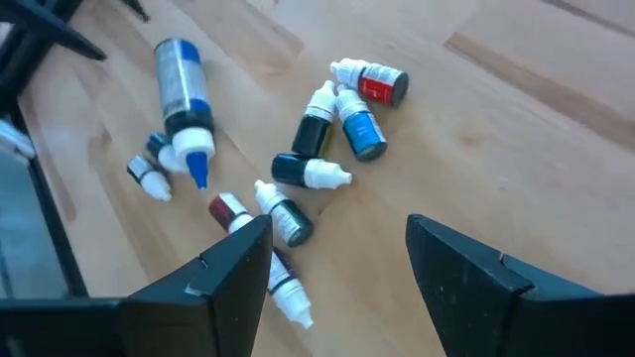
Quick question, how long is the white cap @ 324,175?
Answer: That's around 3 cm.
